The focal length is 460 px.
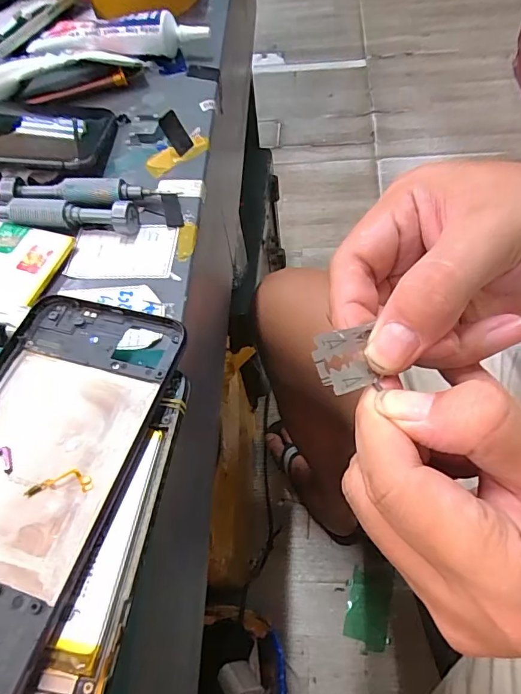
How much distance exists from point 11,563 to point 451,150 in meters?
1.560

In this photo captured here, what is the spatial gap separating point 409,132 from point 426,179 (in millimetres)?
1466

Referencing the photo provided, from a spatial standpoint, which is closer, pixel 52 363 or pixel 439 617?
pixel 439 617

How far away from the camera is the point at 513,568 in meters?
0.123

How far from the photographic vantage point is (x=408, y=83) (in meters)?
1.628

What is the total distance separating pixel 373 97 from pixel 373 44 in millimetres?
398

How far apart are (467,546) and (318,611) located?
0.763 meters

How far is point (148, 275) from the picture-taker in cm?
24.9

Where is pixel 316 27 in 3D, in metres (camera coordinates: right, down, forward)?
(0.235, -1.332, 1.967)

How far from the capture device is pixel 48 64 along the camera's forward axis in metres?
0.330

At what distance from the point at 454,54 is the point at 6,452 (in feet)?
6.703

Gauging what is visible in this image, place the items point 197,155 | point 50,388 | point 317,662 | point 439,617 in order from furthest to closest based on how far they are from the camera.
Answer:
point 317,662
point 197,155
point 50,388
point 439,617

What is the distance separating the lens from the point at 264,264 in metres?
1.014

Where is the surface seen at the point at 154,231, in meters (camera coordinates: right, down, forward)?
(-0.061, -0.066, 0.267)

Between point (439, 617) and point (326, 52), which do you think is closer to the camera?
point (439, 617)

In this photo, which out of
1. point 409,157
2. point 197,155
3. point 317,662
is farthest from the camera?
point 409,157

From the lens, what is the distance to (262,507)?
0.879m

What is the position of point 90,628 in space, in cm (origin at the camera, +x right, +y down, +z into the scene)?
(-5.3, 8.7, 13.9)

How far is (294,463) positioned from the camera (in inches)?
32.54

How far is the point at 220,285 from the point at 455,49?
1.714 meters

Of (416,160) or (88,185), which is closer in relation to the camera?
(88,185)

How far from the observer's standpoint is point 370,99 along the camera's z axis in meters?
1.596

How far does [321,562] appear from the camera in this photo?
0.816 meters
